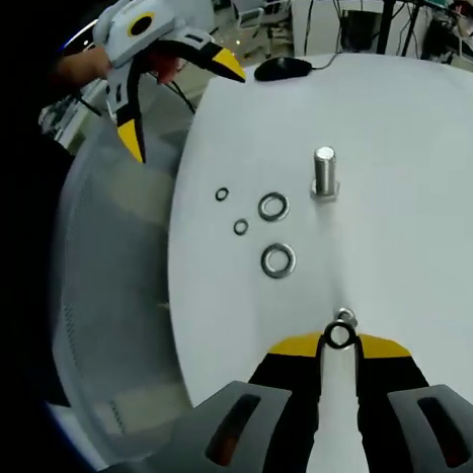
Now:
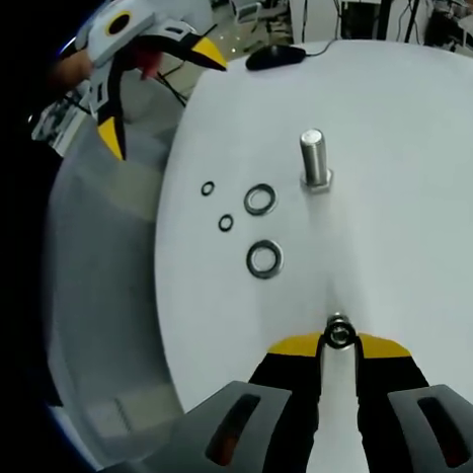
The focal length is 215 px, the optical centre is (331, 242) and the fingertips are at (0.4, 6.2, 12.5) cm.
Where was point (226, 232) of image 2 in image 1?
[241, 235]
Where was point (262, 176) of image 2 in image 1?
[275, 185]
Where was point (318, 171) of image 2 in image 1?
[327, 183]
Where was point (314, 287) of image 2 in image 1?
[322, 288]
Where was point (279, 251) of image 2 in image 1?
[291, 254]
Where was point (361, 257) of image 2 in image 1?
[364, 261]
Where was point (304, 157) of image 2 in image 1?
[316, 170]
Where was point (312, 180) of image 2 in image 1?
[321, 191]
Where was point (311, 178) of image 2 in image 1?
[320, 189]
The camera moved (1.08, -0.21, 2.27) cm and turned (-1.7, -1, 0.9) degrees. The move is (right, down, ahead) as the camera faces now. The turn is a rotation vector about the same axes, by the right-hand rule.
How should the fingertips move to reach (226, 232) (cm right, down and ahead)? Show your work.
Same point in image 1: (241, 235)
Lens distortion: too large to triangulate
Estimated depth ≈ 19.8 cm
Right of the camera ≈ -10.5 cm
Down from the camera ≈ -1.0 cm
From the fingertips = (right, down, depth) − fingertips = (-10.5, -1.0, 19.8) − (0.4, 6.2, 12.5) = (-10.9, -7.2, 7.3) cm
Between the fingers? no
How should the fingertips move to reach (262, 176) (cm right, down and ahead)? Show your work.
Same point in image 1: (275, 185)
Lens distortion: small
With the camera's turn undone = (275, 185) rotated by (1.7, 1, -0.9) degrees = (278, 179)
Shift in x = 278 − 262 = 16 px
Pixels from centre = 278 − 331 = -53 px
Depth = (focal length × move right − pixels from centre × move ahead) / shift = (215 × 1.08 − (-53) × 2.27) / 16 = (232.2 − (-120.31)) / 16 = 352.51 / 16 = 22.0 cm
Right of the camera ≈ -7.5 cm
Down from the camera ≈ -7.2 cm
From the fingertips = (right, down, depth) − fingertips = (-7.5, -7.2, 22.0) − (0.4, 6.2, 12.5) = (-7.9, -13.4, 9.5) cm
Between the fingers? no
